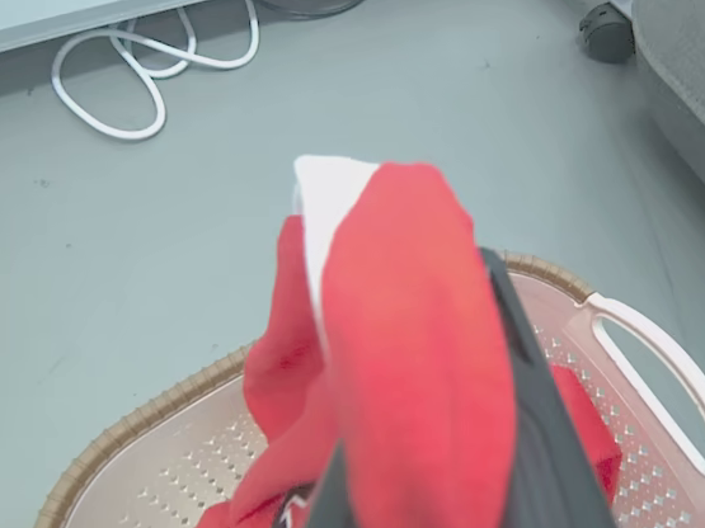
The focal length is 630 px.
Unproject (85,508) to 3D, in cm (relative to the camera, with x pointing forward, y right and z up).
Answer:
(29.4, -11.2, -10.5)

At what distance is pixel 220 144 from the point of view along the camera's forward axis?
58.6cm

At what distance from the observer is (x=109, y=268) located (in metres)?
0.527

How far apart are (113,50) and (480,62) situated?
1.202 feet

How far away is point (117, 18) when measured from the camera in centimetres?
58.4

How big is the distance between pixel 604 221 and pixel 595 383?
22.8 cm

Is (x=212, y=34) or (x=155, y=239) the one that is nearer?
(x=155, y=239)

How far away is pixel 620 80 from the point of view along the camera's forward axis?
0.601m

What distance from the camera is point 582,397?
0.335 metres

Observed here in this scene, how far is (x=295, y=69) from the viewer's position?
0.630 meters

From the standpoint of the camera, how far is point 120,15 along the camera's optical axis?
583mm

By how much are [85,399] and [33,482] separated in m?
0.059

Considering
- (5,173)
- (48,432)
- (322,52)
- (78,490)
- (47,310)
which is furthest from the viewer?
(322,52)

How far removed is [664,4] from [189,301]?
426mm

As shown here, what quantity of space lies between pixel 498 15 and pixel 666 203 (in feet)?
0.949

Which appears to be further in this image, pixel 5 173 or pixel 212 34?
pixel 212 34

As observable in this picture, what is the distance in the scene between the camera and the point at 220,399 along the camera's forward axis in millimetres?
316

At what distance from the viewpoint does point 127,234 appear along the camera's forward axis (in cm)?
54.2

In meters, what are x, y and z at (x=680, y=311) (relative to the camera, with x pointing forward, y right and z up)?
(0.467, 0.265, -0.041)

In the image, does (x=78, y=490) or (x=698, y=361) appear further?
(x=698, y=361)

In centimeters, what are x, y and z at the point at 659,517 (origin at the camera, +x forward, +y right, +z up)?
(31.2, 16.3, -13.7)

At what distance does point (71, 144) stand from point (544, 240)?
1.399 feet

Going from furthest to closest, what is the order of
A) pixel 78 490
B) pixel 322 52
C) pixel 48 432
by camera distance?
pixel 322 52 > pixel 48 432 > pixel 78 490
